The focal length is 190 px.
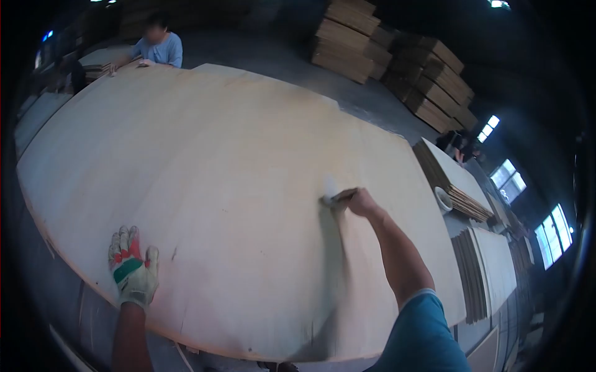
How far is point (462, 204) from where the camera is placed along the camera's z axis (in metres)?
2.195

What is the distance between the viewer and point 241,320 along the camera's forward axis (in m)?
0.305

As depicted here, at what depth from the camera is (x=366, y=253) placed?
1.713ft

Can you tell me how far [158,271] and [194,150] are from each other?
363mm

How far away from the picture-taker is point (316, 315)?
1.190 feet

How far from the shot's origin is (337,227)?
22.27 inches

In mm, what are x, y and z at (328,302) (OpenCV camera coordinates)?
(74, 301, 396)

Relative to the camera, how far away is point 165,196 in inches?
16.29

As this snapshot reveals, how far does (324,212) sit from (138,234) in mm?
537

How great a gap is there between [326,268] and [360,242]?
0.150 metres

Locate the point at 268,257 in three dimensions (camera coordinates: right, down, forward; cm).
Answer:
(-7.2, 18.6, 42.7)

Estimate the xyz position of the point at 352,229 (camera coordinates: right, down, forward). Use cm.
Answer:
(16.8, 15.5, 57.2)

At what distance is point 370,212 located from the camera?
472 mm

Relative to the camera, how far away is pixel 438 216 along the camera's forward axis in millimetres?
827

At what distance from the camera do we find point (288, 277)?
40.9 centimetres
